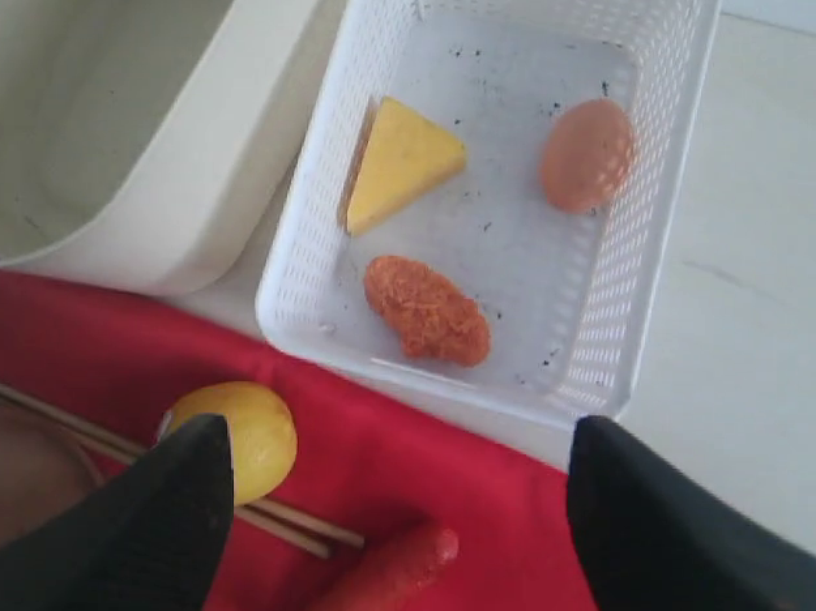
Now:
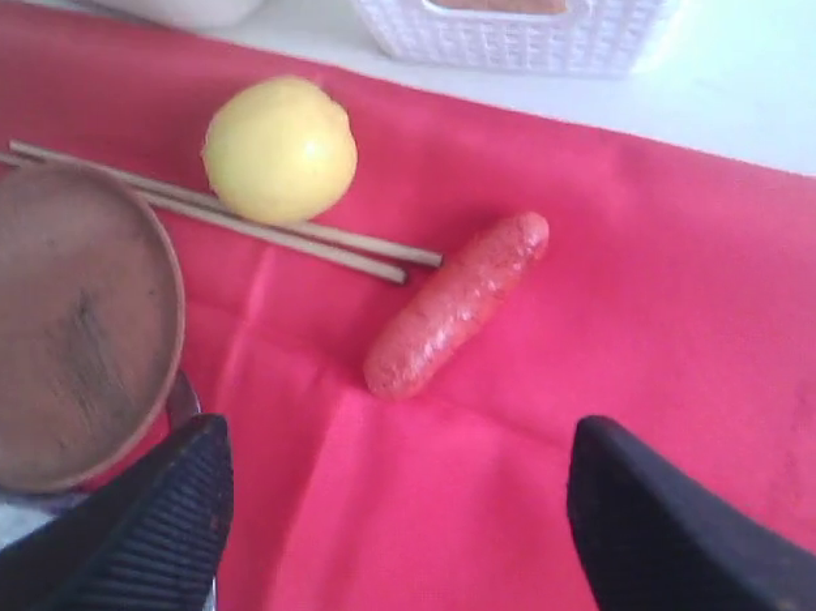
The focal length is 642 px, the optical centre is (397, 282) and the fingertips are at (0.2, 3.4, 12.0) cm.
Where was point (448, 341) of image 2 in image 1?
out of view
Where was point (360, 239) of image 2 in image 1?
[295, 514]
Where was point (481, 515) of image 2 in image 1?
out of view
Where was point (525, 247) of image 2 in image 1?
[437, 565]
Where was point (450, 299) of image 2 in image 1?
[368, 603]
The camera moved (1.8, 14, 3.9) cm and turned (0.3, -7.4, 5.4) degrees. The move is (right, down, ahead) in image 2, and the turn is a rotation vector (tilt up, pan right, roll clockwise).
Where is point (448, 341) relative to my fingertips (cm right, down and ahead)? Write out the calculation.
Same point in image 1: out of view, so can't triangulate
Depth by eye ≈ 25.5 cm
Right of the camera = (x - centre x) · depth / focal length = (448 - 397) · 25.5 / 642 = 2.0 cm
Down from the camera = (y - centre y) · depth / focal length = (341 - 282) · 25.5 / 642 = 2.3 cm
Offset = (right, down, depth) - fingertips = (2.0, 2.3, 25.5) - (0.2, 3.4, 12.0) = (1.8, -1.1, 13.5) cm
Would closing now pinch that exact spot? no
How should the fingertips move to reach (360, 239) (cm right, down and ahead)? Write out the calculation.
Same point in image 1: (295, 514)
Lens distortion: small
Without the rotation = (295, 514) rotated by (-0.3, 7.4, -5.4) degrees = (401, 520)
Parallax in y = 520 - 239 = 281 px
Pixels from centre = 520 - 282 = 238 px
Depth = (focal length · move down - pixels from centre · move ahead) / parallax = (642 · 14 - 238 · 3.9) / 281 = (8988 - 928.2) / 281 = 8059.8 / 281 = 28.7 cm
Right of the camera = (x - centre x) · depth / focal length = (360 - 397) · 28.7 / 642 = -1.7 cm
Down from the camera = (y - centre y) · depth / focal length = (239 - 282) · 28.7 / 642 = -1.9 cm
Offset = (right, down, depth) - fingertips = (-1.7, -1.9, 28.7) - (0.2, 3.4, 12.0) = (-1.9, -5.3, 16.7) cm
Would closing now pinch that exact spot? no
